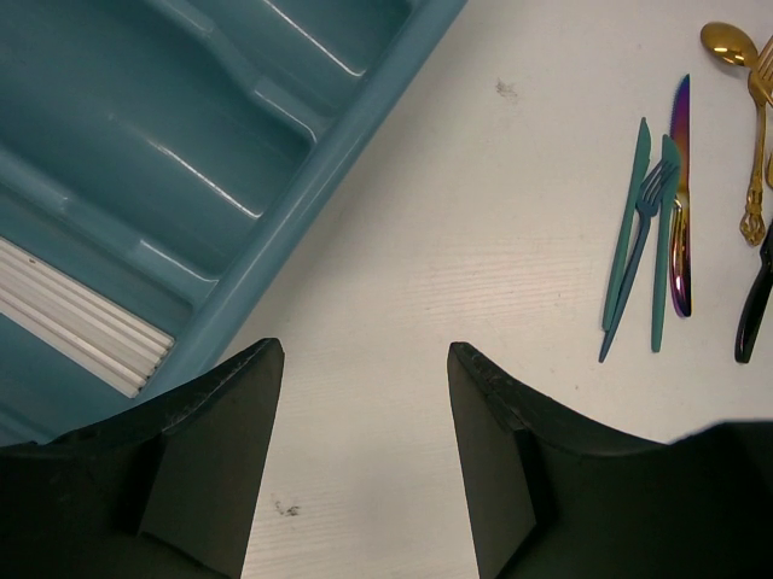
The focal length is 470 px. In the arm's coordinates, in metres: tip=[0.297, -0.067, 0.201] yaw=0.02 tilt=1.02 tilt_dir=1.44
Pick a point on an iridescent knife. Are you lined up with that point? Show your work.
Iridescent knife: pixel (680, 117)
Spot straight below the gripper: (312, 352)
Offset right in the image ≈ 0.313 m
Offset up in the image ≈ 0.206 m
Image right, in the arm's axes = (cos(yaw), sin(yaw)) = (cos(0.02), sin(0.02)) = (1.000, 0.020)
Image up, in the arm's axes = (-sin(yaw), cos(yaw)) = (-0.020, 1.000)
Move = offset right * image right + offset up * image up = 0.313 * (1.000, 0.020) + 0.206 * (-0.020, 1.000) = (0.309, 0.212) m
Target = tip + move = (0.297, -0.067) + (0.309, 0.212) = (0.606, 0.145) m
Distance to move = sqrt(0.309^2 + 0.212^2) = 0.375 m
Lined up (within 0.02 m)? 0.375 >= 0.02, so no
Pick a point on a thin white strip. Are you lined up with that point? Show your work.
Thin white strip: pixel (92, 331)
Spot straight below the gripper: (312, 352)
Offset right in the image ≈ -0.137 m
Offset up in the image ≈ 0.012 m
Image right, in the arm's axes = (cos(yaw), sin(yaw)) = (cos(0.02), sin(0.02)) = (1.000, 0.020)
Image up, in the arm's axes = (-sin(yaw), cos(yaw)) = (-0.020, 1.000)
Move = offset right * image right + offset up * image up = -0.137 * (1.000, 0.020) + 0.012 * (-0.020, 1.000) = (-0.137, 0.009) m
Target = tip + move = (0.297, -0.067) + (-0.137, 0.009) = (0.160, -0.058) m
Distance to move = sqrt((-0.137)^2 + 0.009^2) = 0.137 m
Lined up (within 0.02 m)? 0.137 >= 0.02, so no
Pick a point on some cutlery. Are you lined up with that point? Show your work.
Cutlery: pixel (643, 144)
Spot straight below the gripper: (312, 352)
Offset right in the image ≈ 0.275 m
Offset up in the image ≈ 0.178 m
Image right, in the arm's axes = (cos(yaw), sin(yaw)) = (cos(0.02), sin(0.02)) = (1.000, 0.020)
Image up, in the arm's axes = (-sin(yaw), cos(yaw)) = (-0.020, 1.000)
Move = offset right * image right + offset up * image up = 0.275 * (1.000, 0.020) + 0.178 * (-0.020, 1.000) = (0.271, 0.183) m
Target = tip + move = (0.297, -0.067) + (0.271, 0.183) = (0.568, 0.116) m
Distance to move = sqrt(0.271^2 + 0.183^2) = 0.327 m
Lined up (within 0.02 m)? 0.327 >= 0.02, so no
